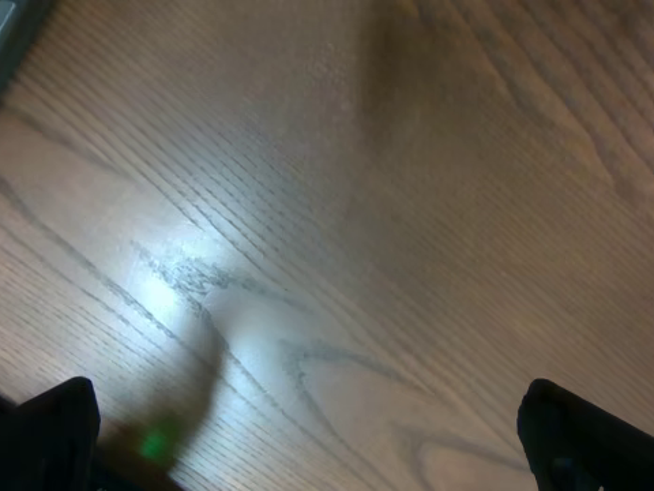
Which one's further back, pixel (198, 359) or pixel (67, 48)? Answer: pixel (198, 359)
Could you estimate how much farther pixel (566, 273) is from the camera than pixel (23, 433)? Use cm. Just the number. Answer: 23.2
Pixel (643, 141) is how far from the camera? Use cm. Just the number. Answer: 28.0
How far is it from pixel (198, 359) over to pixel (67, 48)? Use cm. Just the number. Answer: 21.6
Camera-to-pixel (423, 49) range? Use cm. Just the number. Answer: 26.2
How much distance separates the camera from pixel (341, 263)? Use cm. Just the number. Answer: 29.5
